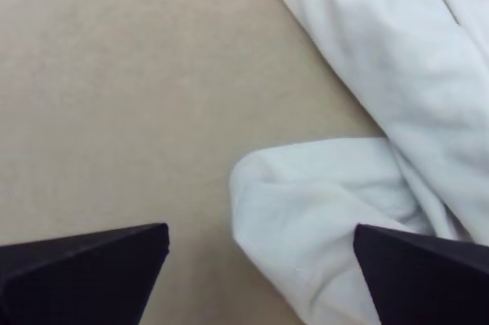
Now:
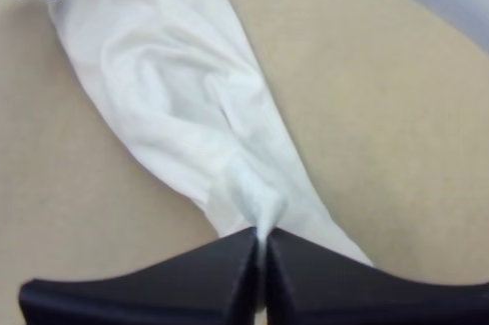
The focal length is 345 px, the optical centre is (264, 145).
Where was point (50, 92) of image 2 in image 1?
out of view
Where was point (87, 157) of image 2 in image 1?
[254, 23]
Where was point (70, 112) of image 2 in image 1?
out of view
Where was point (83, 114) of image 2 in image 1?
out of view
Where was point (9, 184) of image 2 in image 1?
[107, 52]
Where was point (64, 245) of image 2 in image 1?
[204, 152]
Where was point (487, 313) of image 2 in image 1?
on the gripper
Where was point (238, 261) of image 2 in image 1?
on the gripper
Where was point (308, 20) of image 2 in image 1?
out of view
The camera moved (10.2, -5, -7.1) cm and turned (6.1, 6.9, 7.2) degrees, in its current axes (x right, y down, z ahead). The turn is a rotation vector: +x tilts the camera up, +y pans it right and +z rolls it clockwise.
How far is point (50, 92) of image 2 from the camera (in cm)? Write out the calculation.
In image 1: out of view, so can't triangulate
Estimated depth ≈ 25.1 cm
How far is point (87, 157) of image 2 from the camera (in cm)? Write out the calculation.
In image 1: (254, 23)
Lens distortion: too large to triangulate
Estimated depth ≈ 23.7 cm
